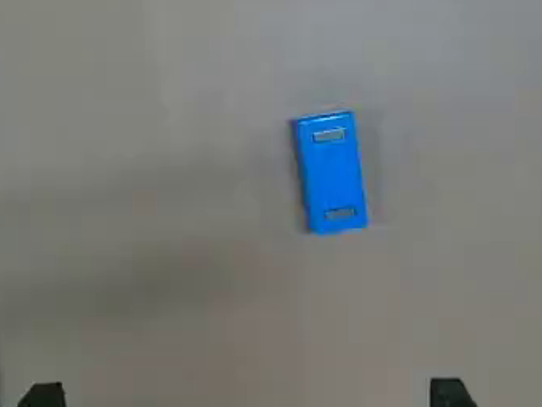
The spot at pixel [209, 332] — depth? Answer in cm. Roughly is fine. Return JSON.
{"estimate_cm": 62}
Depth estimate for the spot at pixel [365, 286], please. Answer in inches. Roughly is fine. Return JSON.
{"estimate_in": 24}
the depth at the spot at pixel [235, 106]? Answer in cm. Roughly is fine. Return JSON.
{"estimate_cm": 58}
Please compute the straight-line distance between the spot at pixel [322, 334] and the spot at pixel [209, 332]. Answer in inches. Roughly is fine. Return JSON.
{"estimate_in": 4}
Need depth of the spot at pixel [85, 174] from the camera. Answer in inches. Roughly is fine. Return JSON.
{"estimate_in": 23}
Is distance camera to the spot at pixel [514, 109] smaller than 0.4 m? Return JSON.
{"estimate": false}
